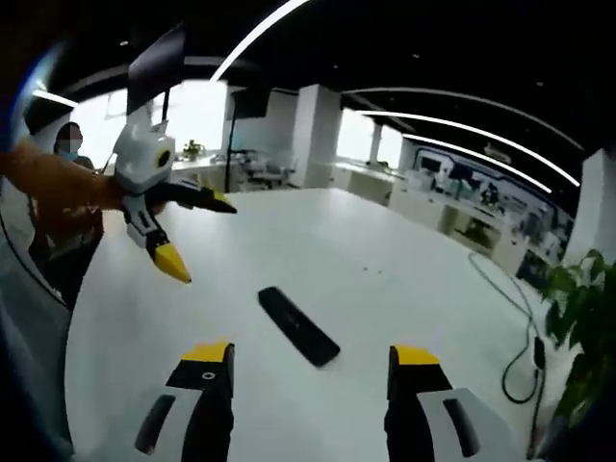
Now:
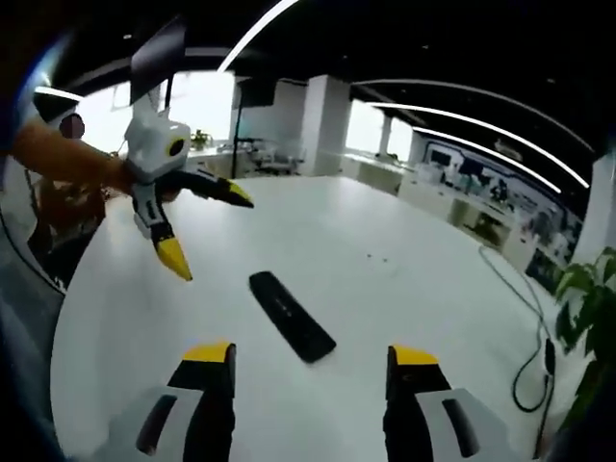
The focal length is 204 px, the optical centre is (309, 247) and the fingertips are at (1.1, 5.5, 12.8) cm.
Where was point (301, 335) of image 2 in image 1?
[307, 342]
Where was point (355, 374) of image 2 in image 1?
[359, 378]
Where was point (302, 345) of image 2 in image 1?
[308, 351]
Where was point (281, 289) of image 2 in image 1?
[287, 302]
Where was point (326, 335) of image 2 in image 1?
[330, 341]
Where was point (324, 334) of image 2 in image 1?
[328, 341]
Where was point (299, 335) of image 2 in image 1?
[305, 342]
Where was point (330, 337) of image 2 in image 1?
[334, 343]
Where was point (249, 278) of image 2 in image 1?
[258, 293]
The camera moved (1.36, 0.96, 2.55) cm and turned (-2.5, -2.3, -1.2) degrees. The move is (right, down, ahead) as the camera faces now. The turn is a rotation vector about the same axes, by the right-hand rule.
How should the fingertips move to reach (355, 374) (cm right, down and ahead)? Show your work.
In image 1: (359, 378)
Lens distortion: too large to triangulate
Estimated depth ≈ 17.8 cm
Right of the camera ≈ 4.7 cm
Down from the camera ≈ 13.3 cm
From the fingertips = (right, down, depth) − fingertips = (4.7, 13.3, 17.8) − (1.1, 5.5, 12.8) = (3.6, 7.8, 5.0) cm
Is that point where the fingertips would close? no
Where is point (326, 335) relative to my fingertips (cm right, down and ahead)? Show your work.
In image 1: (330, 341)
Lens distortion: small
Without the rotation = (330, 341) rotated by (2.5, 2.3, 1.2) degrees = (336, 331)
Disparity in x = 336 − 326 = 10 px
Pixels from centre = 336 − 309 = 27 px
Depth = (focal length × move right − pixels from centre × move ahead) ÷ disparity = (204 × 1.36 − 27 × 2.55) ÷ 10 = (277.44 − 68.85) ÷ 10 = 208.59 ÷ 10 = 20.9 cm
Right of the camera ≈ 1.8 cm
Down from the camera ≈ 9.7 cm
From the fingertips = (right, down, depth) − fingertips = (1.8, 9.7, 20.9) − (1.1, 5.5, 12.8) = (0.7, 4.2, 8.1) cm
Is that point where the fingertips would close? no
